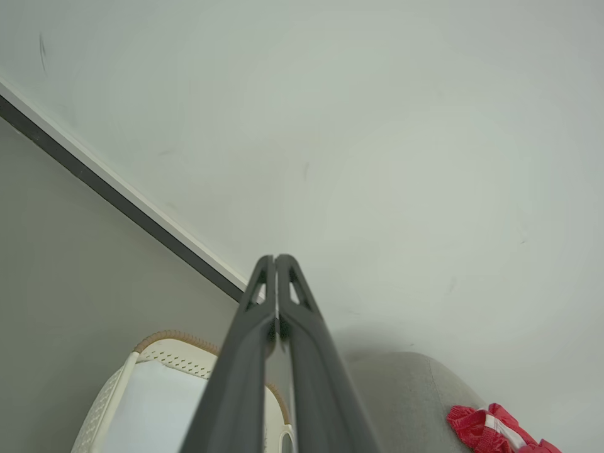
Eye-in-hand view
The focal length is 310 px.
[INFO] camera-nearest of pixel [591, 380] and pixel [521, 115]: pixel [521, 115]
[INFO] larger camera distance pixel [320, 25] or pixel [524, 173]: pixel [524, 173]
[INFO] depth at pixel [475, 400] (millimetres): 649
[INFO] proximity winner pixel [148, 194] vs pixel [505, 46]: pixel [505, 46]
[INFO] distance from pixel [505, 46] to pixel [591, 380] (millimetres): 937
[INFO] direct distance pixel [148, 194]–pixel [524, 173] (millimetres): 726
[INFO] pixel [320, 25]–pixel [521, 115] distance (millimetres): 356
